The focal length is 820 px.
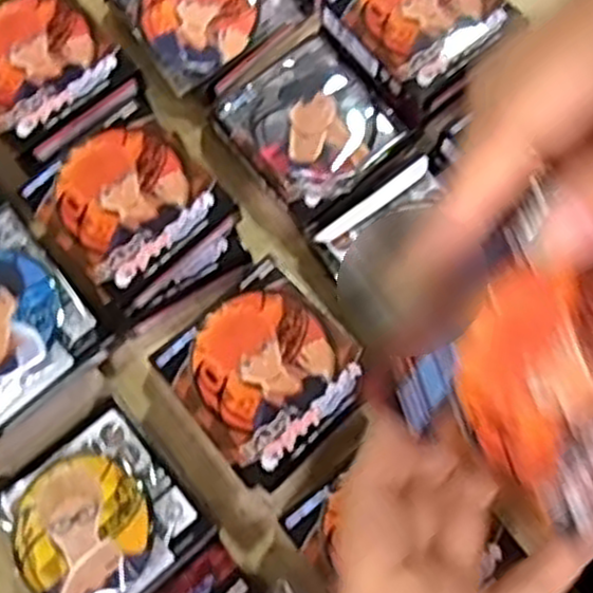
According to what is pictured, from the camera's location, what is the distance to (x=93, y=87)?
0.355 meters

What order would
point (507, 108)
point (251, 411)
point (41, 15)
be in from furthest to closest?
point (41, 15)
point (251, 411)
point (507, 108)

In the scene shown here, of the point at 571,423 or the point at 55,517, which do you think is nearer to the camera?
the point at 571,423

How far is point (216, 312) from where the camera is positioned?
33.0 cm

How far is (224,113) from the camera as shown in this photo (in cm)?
36.8

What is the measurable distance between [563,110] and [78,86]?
0.797 ft

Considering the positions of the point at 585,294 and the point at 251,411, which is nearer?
the point at 585,294

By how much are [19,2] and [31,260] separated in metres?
0.119

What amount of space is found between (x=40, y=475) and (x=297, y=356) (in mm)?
112

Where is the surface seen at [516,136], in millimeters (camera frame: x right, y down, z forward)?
(50, -36, 180)

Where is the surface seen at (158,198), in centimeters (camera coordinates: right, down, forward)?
(-5.8, -4.1, 34.1)

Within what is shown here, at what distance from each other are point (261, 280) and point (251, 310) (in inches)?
0.52

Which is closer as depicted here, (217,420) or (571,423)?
(571,423)

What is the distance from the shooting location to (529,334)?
7.51 inches

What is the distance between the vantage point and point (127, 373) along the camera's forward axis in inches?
14.53

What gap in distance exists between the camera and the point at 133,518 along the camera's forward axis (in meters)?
0.322

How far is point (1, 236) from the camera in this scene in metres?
0.356

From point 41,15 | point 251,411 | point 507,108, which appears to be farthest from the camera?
point 41,15

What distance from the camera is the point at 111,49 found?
359mm

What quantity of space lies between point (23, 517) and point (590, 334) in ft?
0.761

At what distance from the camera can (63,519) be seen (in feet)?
1.065

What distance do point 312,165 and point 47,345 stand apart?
0.135m

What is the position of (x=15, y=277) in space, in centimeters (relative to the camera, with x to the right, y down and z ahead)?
(-11.8, -0.8, 34.6)
